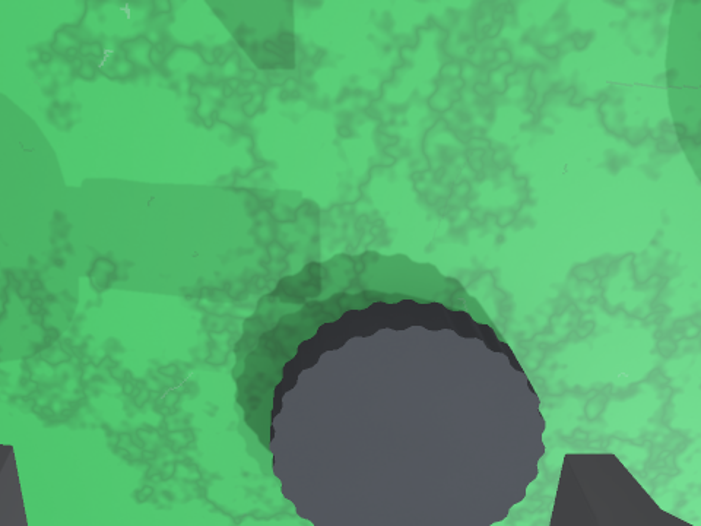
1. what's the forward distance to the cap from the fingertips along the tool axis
approx. 49mm
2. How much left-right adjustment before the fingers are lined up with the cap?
right 25mm
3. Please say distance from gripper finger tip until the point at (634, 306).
approx. 99mm
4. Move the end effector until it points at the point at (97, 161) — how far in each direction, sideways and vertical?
left 39mm and up 28mm
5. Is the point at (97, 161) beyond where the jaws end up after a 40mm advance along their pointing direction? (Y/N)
Y
